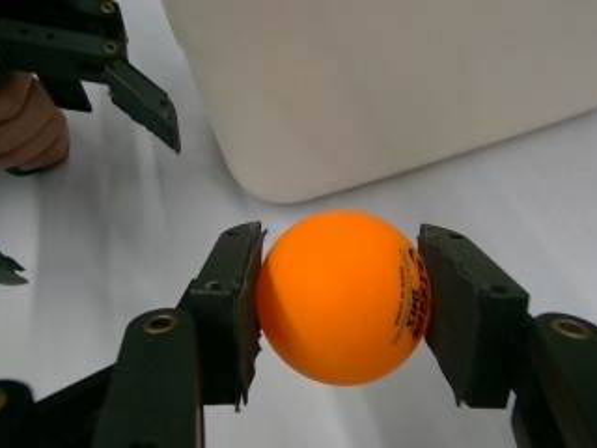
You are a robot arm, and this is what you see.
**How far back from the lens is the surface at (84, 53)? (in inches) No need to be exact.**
7

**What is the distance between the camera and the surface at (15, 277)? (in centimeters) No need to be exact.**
15

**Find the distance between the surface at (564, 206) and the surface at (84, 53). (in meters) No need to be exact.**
0.25

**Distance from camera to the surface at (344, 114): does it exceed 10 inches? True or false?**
False.

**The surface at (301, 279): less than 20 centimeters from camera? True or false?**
True.

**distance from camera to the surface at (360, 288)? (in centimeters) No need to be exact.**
7

